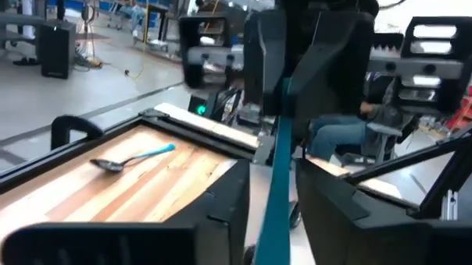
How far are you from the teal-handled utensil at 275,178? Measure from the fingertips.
15 millimetres
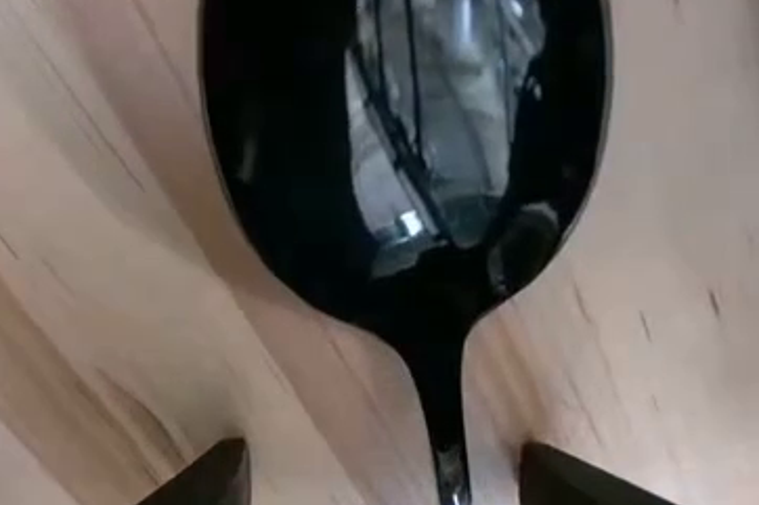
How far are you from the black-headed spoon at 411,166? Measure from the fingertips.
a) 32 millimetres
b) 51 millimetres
b) 51 millimetres
